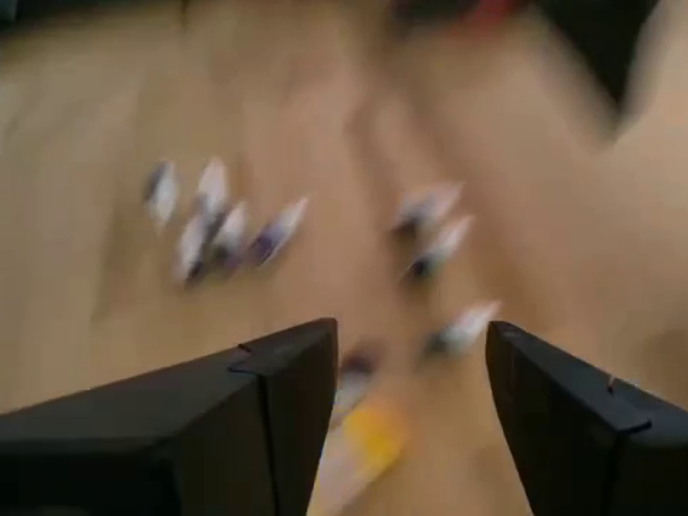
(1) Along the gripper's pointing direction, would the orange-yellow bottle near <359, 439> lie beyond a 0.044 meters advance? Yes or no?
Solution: Yes
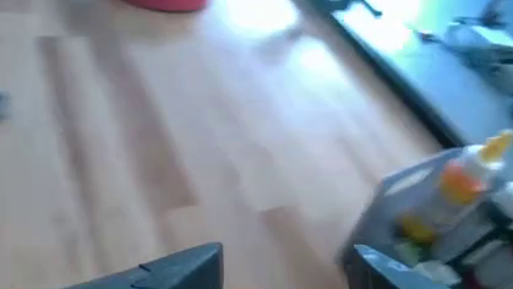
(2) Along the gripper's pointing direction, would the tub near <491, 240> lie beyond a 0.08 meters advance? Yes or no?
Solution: Yes
